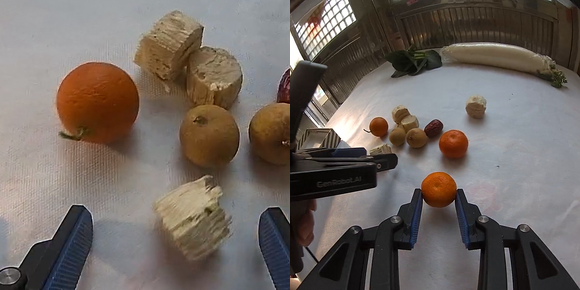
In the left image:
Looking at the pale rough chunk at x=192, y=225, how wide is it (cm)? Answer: 2.1 cm
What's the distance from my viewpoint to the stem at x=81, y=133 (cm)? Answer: 11.7 cm
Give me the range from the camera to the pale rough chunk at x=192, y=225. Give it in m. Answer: 0.104 m
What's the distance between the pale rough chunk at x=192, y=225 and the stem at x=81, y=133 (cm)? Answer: 5.2 cm
